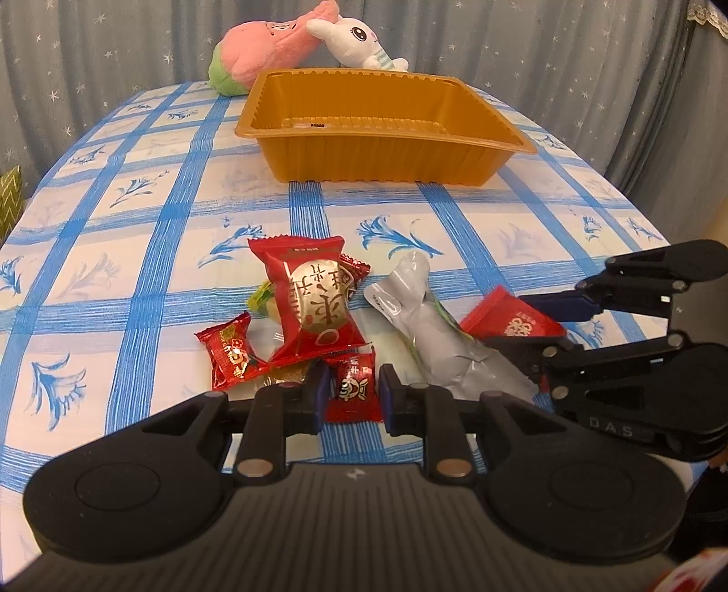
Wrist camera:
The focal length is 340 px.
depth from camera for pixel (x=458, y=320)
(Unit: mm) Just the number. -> 204
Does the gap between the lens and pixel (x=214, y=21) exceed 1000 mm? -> No
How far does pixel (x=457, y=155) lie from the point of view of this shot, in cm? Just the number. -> 28.1
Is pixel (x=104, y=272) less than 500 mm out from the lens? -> Yes
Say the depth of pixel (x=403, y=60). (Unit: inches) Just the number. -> 20.1
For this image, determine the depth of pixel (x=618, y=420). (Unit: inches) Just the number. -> 3.3
